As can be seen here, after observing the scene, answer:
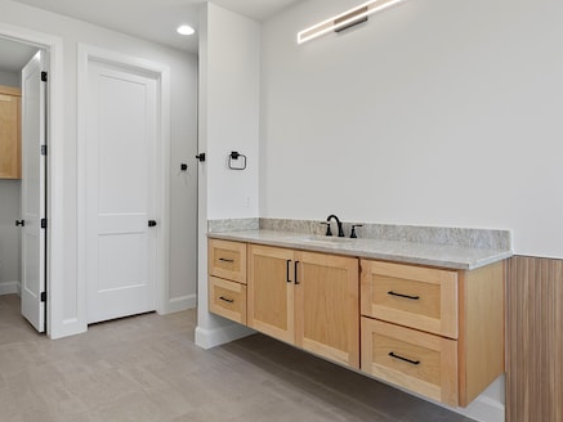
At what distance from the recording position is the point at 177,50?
3.72m

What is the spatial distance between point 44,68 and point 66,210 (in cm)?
122

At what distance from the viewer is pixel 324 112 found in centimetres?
280

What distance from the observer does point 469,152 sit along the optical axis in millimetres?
2127

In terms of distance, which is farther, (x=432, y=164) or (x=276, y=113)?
(x=276, y=113)

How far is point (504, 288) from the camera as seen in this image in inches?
78.6

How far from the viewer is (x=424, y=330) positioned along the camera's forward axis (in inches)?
67.5

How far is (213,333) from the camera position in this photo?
2.93 metres

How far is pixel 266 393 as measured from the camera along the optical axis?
7.46 feet

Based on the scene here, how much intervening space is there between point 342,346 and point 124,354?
65.2 inches

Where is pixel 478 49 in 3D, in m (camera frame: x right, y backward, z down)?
(1.02, -2.08, -0.85)

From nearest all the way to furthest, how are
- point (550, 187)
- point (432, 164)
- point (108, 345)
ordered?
point (550, 187) → point (432, 164) → point (108, 345)

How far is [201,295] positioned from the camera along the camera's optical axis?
9.79 feet

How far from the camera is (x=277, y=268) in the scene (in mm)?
2385

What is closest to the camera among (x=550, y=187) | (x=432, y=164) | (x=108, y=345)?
(x=550, y=187)

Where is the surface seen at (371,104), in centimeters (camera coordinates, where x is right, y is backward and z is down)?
(58, -253, -70)

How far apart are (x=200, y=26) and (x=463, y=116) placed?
6.75ft

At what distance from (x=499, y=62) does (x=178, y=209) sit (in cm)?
287

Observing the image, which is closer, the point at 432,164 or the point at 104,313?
the point at 432,164

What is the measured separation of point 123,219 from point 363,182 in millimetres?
2245

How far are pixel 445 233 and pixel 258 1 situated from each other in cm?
218

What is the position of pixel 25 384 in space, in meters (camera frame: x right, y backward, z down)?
(-1.59, -2.19, 1.07)

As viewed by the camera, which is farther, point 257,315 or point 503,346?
point 257,315
